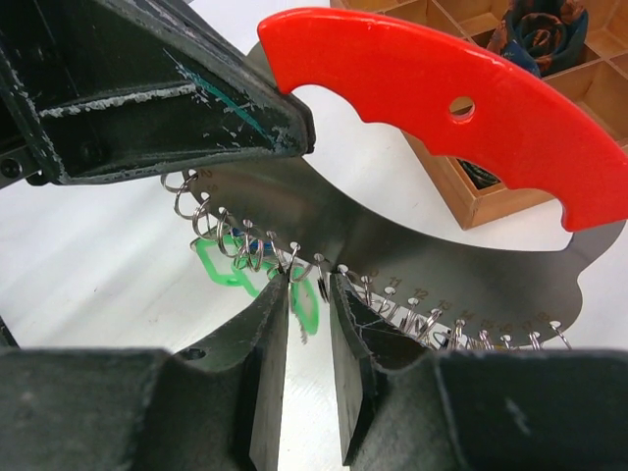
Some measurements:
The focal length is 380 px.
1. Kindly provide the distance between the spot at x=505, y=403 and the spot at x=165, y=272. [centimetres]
About 35.0 cm
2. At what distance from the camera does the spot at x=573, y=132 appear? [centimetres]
About 9.8 cm
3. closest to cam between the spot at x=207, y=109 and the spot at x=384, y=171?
The spot at x=207, y=109
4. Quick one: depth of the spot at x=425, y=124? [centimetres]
About 10.7 cm
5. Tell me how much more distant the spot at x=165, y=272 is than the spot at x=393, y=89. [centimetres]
About 24.3 cm
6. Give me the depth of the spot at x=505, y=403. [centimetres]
About 3.1 cm
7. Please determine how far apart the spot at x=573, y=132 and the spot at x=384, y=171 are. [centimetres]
About 27.0 cm
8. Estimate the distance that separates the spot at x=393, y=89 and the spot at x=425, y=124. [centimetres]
About 1.3 cm
